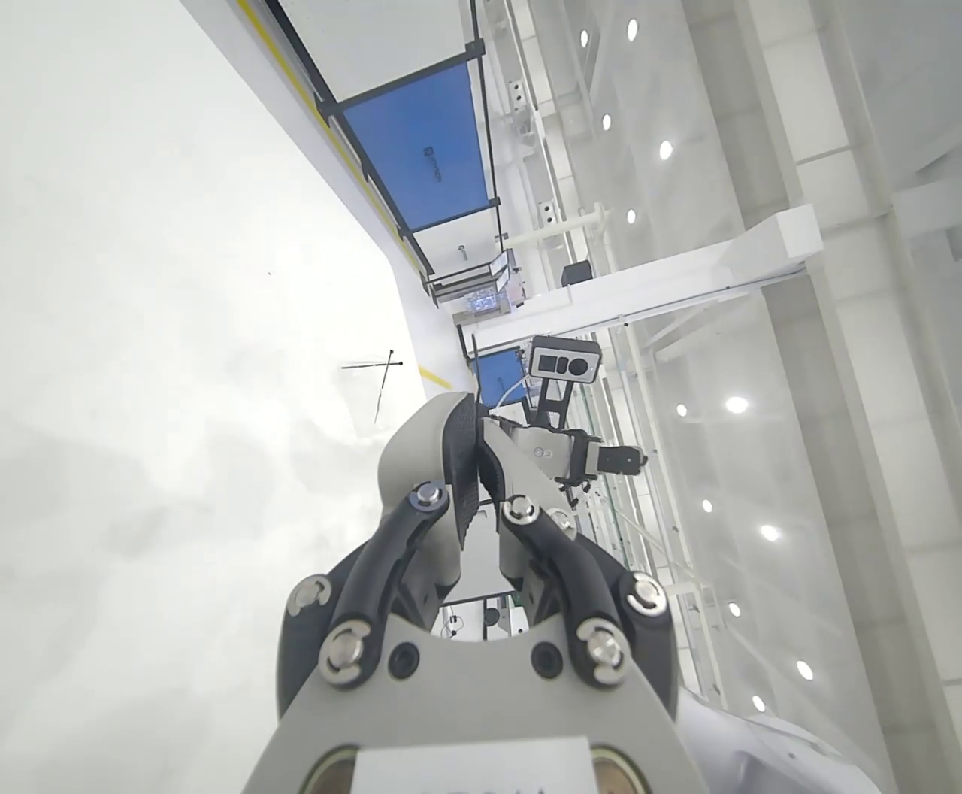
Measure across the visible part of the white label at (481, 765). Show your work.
Actual span ≈ 3.5 cm
Endpoints: (355, 765), (591, 765)
Span in pixels = 591 − 355 = 236 px
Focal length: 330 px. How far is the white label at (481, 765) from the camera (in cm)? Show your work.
Depth = focal length × actual span / span in pixels = 330 × 3.5 / 236 = 4.9 cm
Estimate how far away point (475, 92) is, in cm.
220.3
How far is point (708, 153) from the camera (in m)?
3.58
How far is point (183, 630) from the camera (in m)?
0.17
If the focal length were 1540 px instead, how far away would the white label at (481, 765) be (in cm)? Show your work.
Depth = focal length × actual span / span in pixels = 1540 × 3.5 / 236 = 22.8 cm
